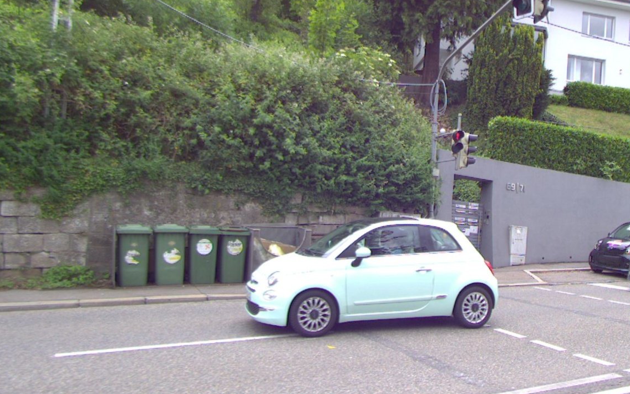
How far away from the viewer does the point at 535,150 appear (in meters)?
17.4

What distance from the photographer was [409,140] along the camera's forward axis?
14588 millimetres

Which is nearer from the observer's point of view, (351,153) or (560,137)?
(351,153)

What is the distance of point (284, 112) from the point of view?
11.6m

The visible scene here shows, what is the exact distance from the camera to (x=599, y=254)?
1454 centimetres

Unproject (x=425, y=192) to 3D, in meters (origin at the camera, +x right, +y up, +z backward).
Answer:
(2.72, 0.11, -13.26)

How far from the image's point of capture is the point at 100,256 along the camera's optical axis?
10639 mm

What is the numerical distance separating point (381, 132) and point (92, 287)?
717 centimetres

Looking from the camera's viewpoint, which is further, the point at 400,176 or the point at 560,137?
the point at 560,137

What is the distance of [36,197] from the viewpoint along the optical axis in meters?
10.3

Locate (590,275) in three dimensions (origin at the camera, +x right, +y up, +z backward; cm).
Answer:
(727, -198, -1348)

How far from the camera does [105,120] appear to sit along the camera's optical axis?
11061 mm

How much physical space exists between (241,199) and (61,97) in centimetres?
378

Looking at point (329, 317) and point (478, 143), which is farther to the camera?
point (478, 143)

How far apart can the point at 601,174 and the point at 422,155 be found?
8.36m

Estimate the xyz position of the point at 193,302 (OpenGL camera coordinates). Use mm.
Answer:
(-1907, -1621, -9041)

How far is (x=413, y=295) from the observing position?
279 inches

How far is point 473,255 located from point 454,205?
29.3 ft

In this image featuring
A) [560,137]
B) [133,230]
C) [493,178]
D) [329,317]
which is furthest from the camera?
[560,137]

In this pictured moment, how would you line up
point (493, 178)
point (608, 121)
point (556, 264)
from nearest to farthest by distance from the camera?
1. point (556, 264)
2. point (493, 178)
3. point (608, 121)

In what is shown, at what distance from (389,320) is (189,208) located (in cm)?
537

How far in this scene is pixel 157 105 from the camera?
37.9 ft

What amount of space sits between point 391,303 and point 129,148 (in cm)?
625
